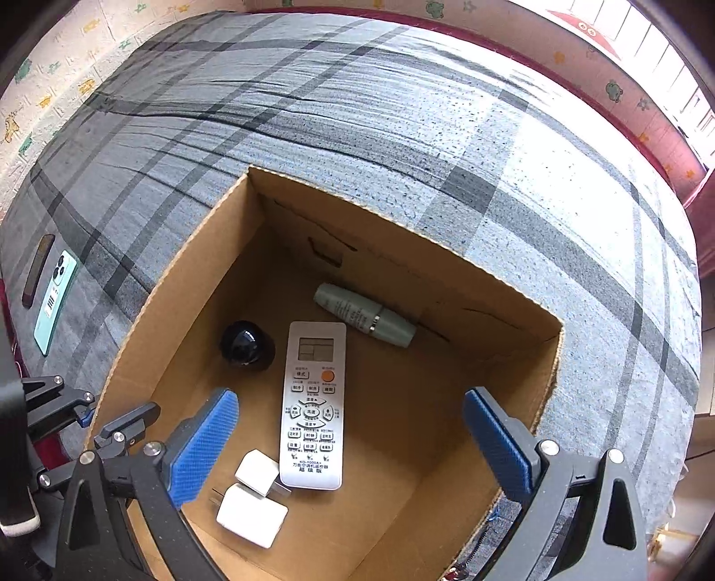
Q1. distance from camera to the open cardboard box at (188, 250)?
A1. ~5.5 inches

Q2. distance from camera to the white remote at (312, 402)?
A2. ~7.8 inches

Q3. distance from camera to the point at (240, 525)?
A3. ~6.2 inches

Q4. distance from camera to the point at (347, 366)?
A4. ~8.8 inches

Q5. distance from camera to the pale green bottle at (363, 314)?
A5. ~8.5 inches

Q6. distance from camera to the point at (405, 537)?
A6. ~5.8 inches

